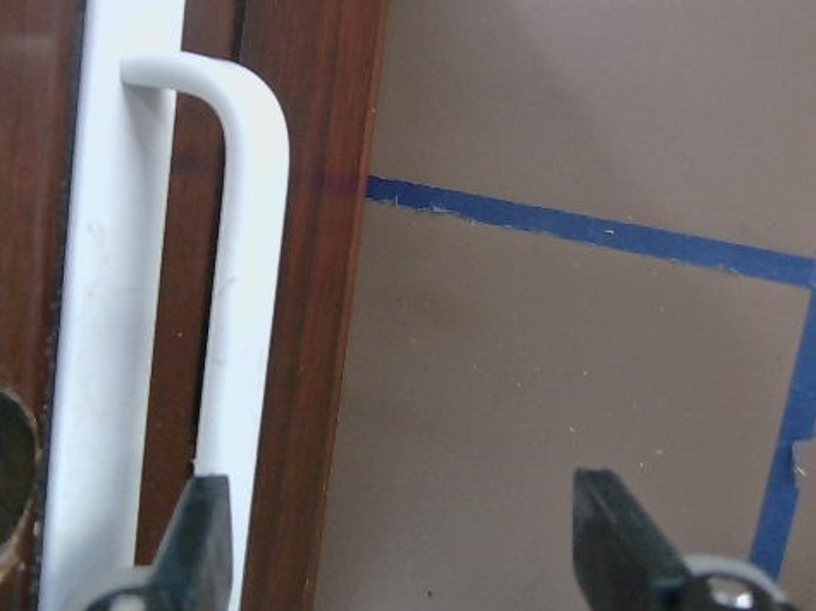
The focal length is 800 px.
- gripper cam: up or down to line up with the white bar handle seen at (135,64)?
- Up.
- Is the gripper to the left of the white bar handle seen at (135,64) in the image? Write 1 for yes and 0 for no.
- 0
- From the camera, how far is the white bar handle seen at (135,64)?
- Approximately 0.149 m.
